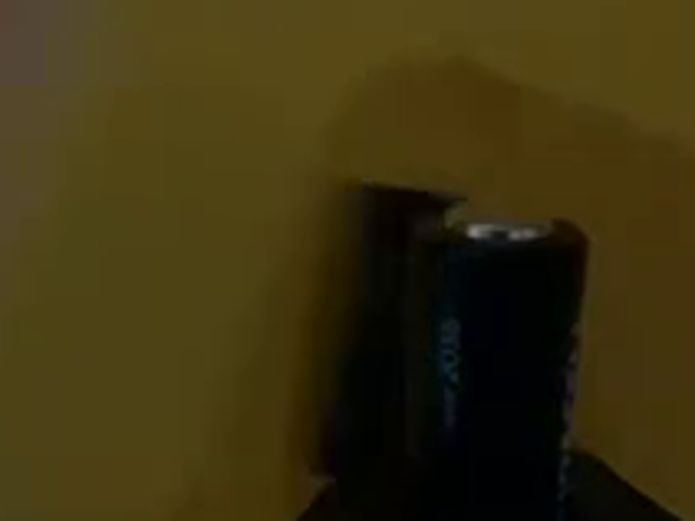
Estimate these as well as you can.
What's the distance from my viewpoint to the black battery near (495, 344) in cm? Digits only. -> 8
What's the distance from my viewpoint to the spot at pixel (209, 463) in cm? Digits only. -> 13
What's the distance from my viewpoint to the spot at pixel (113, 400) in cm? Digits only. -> 13
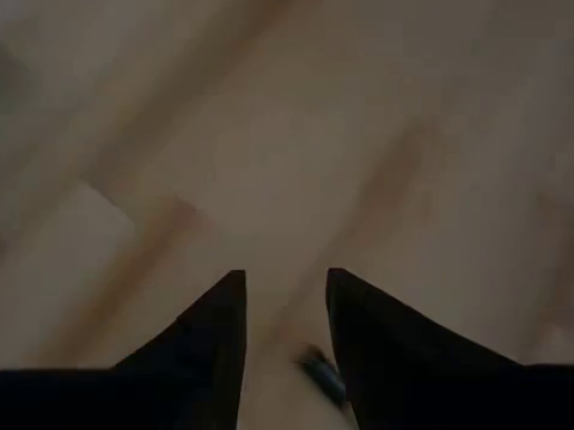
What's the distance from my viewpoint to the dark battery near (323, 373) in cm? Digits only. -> 21
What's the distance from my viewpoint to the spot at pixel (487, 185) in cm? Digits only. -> 26
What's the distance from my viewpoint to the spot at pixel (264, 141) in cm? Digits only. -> 23
